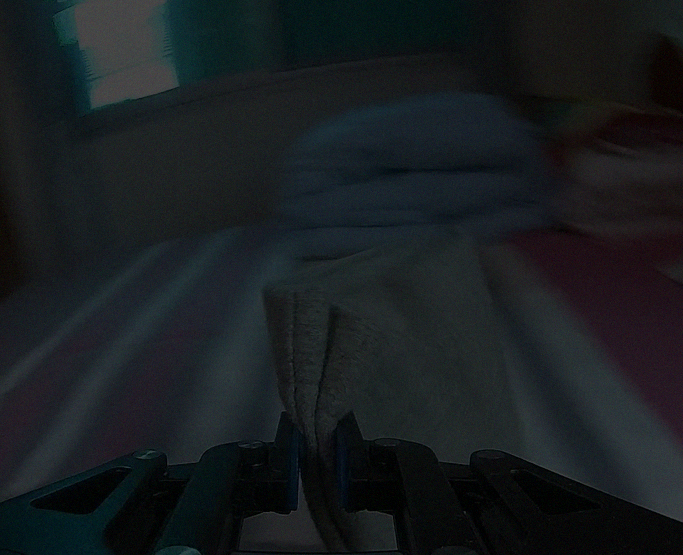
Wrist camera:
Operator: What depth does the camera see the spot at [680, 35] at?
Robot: The spot at [680, 35] sits about 95.8cm away.
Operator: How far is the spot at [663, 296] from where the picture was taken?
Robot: Roughly 54.6cm.
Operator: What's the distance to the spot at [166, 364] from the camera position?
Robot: I'd say 61.0cm.
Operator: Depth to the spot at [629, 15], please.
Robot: It's roughly 119.3cm from the lens.
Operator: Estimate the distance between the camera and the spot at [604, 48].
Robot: Somewhere near 143.1cm.
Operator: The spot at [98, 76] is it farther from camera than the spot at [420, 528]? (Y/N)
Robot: Y.
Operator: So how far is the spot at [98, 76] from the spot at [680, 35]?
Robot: Around 215.1cm.
